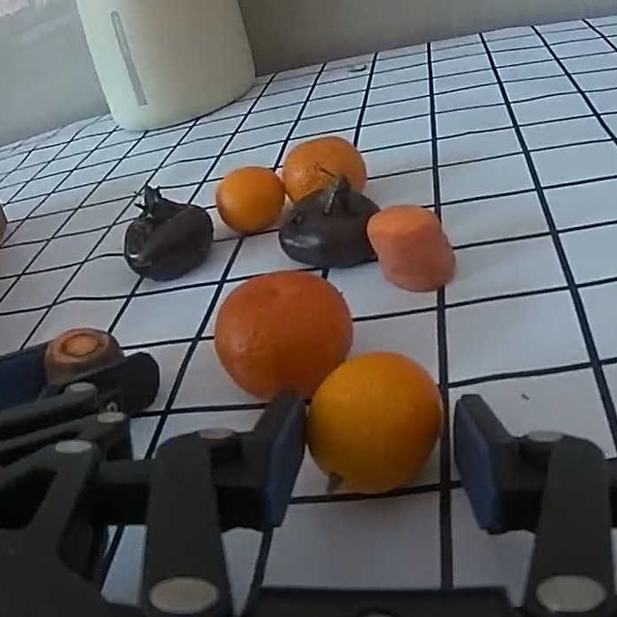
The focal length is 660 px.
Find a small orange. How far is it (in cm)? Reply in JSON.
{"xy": [286, 324], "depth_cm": 19.0}
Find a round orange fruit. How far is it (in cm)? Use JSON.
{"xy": [374, 415], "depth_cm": 13.4}
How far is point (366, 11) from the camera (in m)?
0.572
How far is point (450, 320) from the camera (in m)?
0.224
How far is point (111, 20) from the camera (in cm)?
45.9
